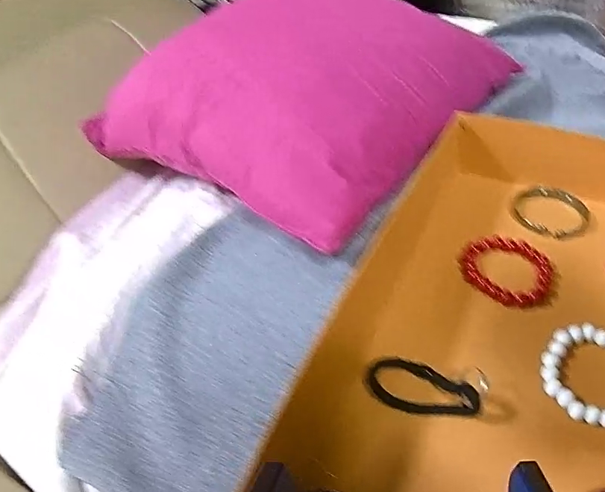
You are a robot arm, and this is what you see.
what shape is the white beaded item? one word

Ring

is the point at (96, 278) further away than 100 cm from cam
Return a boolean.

False

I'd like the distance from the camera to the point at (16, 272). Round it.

41 cm.

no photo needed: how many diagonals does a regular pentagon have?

Five diagonals

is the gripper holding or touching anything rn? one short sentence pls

The gripper doesn't appear to be holding anything.

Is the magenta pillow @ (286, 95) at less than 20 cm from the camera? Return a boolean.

False

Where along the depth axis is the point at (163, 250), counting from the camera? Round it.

38 cm.

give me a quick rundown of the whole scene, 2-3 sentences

An orange open box or tray holds several bracelet-like bands: a gold-toned one, a red one, a white beaded one and a black cord-like loop. Beside it is a bright pink pillow on grey and pale pink fabric, with a beige padded surface at the left. Two dark gripper tips show at the bottom edge.

